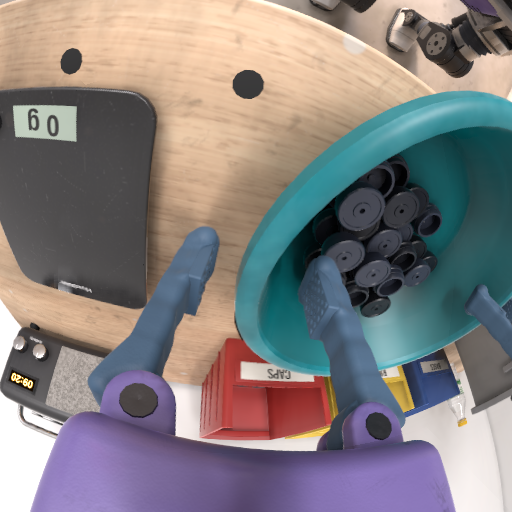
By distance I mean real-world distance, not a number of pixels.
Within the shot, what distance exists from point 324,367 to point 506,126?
0.231 metres

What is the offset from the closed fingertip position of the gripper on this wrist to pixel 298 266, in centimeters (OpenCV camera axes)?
(3.6, 0.4, 9.5)

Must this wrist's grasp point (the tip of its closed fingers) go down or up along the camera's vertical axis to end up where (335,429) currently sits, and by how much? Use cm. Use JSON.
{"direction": "down", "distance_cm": 4.8}

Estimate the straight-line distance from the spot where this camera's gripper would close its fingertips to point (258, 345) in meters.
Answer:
0.062

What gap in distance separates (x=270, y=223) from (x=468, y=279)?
0.802 feet

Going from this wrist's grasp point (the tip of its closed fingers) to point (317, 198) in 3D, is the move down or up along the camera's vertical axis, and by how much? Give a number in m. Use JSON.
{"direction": "up", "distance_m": 0.026}

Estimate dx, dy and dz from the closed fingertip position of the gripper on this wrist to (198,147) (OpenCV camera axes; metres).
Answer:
(-0.041, -0.077, 0.017)

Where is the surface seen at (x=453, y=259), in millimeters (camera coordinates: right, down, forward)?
(213, 4, 215)

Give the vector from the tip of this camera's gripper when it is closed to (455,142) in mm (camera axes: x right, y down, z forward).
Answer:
(149, -92, 1)

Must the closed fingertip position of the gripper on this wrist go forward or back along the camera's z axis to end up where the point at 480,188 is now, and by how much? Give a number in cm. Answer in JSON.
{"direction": "forward", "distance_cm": 2.0}

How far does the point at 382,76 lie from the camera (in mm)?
117

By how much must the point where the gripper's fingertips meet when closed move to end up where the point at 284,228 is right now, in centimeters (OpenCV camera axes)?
(0.8, -1.6, -4.1)

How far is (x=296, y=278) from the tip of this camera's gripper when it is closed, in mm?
98

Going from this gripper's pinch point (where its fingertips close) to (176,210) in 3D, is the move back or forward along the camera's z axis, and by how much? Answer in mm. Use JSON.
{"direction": "forward", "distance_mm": 52}

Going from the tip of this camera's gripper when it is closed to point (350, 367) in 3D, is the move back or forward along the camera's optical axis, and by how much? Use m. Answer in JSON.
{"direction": "back", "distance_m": 0.056}

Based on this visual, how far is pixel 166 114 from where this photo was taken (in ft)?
0.442

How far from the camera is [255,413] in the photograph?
46.3 cm

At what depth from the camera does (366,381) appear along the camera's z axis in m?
0.071

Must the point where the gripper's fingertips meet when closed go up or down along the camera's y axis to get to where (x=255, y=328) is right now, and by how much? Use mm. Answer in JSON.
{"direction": "down", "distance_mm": 38}

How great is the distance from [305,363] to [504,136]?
8.91 inches
